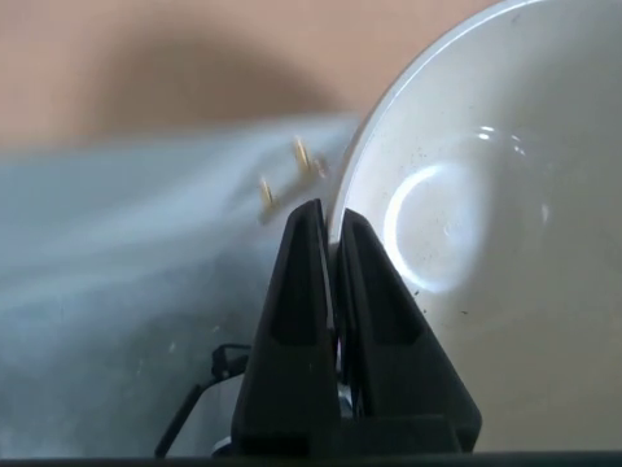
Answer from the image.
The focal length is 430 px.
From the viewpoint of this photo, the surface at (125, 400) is 803 millimetres away.
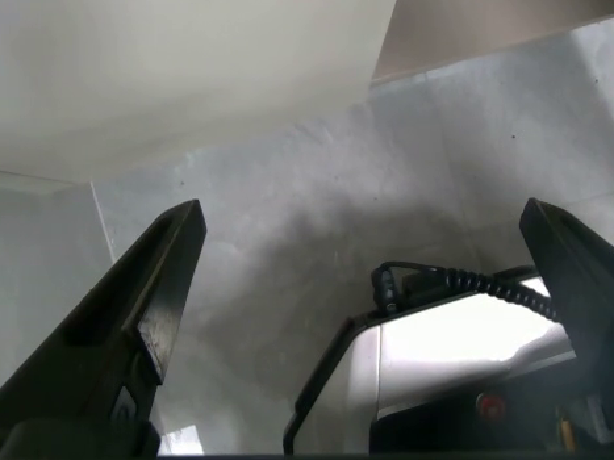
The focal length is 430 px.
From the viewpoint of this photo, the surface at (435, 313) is 415 millimetres away.
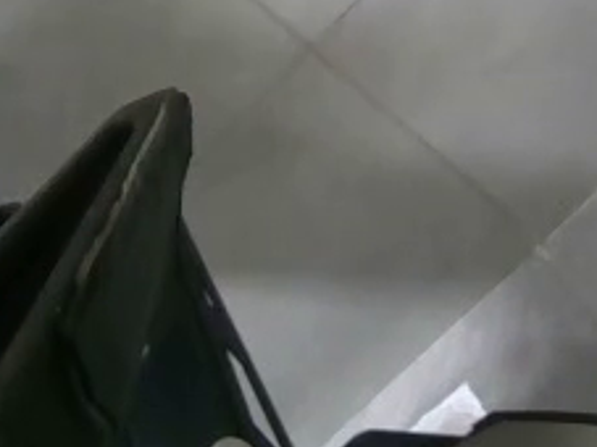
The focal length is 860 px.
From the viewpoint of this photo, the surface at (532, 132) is 800 millimetres away.
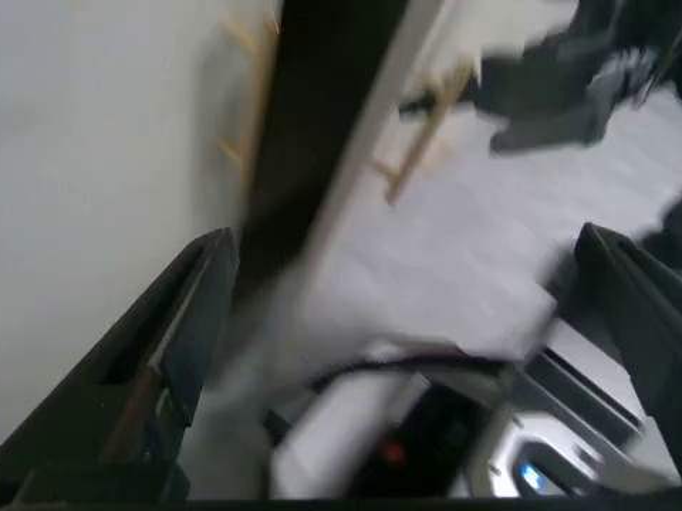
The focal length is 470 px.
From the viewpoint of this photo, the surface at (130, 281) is 428 millimetres away.
